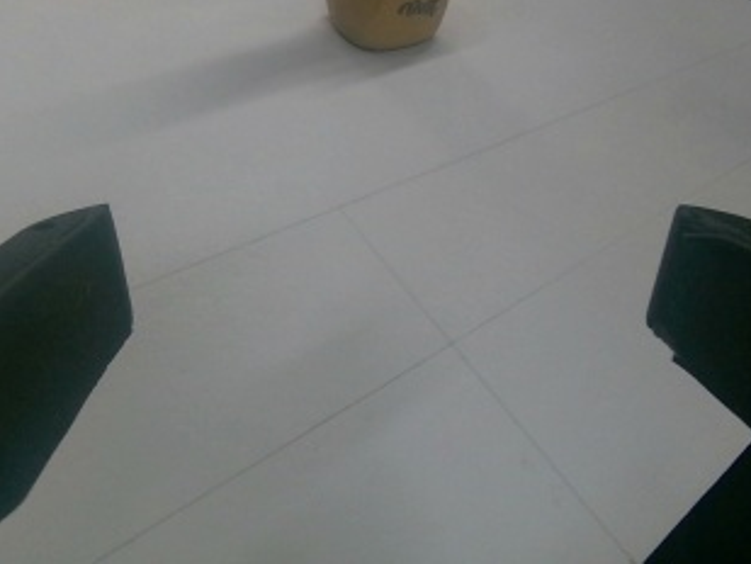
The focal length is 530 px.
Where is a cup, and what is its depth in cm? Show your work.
Location: (392, 13)
Opposite edges: (329, 15), (443, 15)
Apparent size = 443 − 329 = 114 px
Physical size ≈ 8.0 cm
Depth = focal length × physical size / apparent size = 530 × 8.0 / 114 = 37.2 cm
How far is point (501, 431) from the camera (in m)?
0.22
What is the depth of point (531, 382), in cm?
23.5
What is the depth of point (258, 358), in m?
0.22
